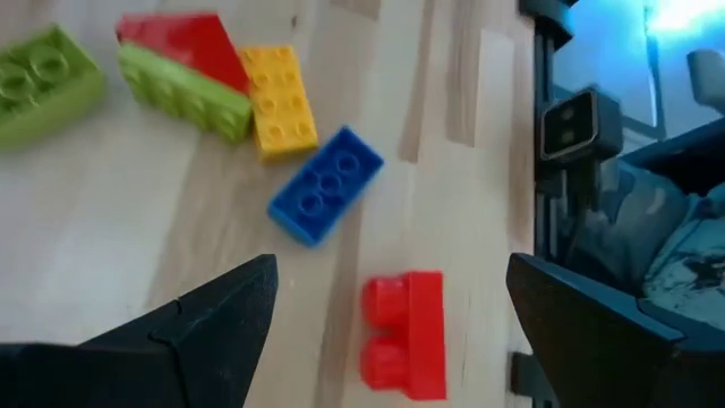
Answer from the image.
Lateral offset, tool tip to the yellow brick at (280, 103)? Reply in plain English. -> Probably 57 mm to the left.
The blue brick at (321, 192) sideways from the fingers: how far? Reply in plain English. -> For the blue brick at (321, 192): 34 mm to the left.
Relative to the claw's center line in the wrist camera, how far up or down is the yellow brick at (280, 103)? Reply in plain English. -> The yellow brick at (280, 103) is 40 mm up.
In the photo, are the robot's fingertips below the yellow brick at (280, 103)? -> Yes.
